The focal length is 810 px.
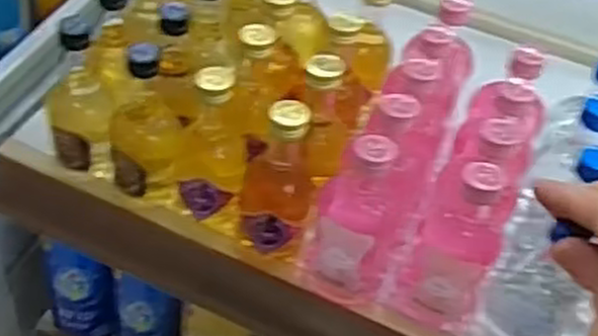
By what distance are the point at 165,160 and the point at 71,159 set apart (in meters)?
0.061

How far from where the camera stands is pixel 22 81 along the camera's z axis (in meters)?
0.558

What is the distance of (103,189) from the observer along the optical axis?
0.461 metres

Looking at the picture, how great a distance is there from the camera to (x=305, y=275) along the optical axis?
1.469 feet

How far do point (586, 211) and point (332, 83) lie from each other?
145mm

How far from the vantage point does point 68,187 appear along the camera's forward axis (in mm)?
472

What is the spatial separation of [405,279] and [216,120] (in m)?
0.134

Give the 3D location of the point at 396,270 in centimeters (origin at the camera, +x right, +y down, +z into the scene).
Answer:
(5.3, 5.6, 44.5)

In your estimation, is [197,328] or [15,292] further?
[15,292]

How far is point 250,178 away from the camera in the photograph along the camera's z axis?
42.9cm

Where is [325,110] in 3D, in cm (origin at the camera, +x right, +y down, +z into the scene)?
(1.4, -3.0, 43.5)

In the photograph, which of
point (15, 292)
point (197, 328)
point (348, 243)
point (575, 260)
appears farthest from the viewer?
point (15, 292)

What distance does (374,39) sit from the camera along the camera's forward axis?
0.498m

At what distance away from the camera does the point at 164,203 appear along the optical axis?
460mm

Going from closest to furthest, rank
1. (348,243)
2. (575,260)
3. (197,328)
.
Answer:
1. (575,260)
2. (348,243)
3. (197,328)

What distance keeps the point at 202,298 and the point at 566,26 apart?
36.8 centimetres

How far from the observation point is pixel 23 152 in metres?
0.476

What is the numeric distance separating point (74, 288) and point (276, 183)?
0.226 m

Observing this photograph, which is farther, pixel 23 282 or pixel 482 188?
pixel 23 282

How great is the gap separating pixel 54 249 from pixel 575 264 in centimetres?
35.3

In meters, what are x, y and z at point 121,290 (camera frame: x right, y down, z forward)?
(-0.123, 0.085, 0.551)

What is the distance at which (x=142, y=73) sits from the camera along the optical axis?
1.373ft

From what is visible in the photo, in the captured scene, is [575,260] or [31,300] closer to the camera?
[575,260]
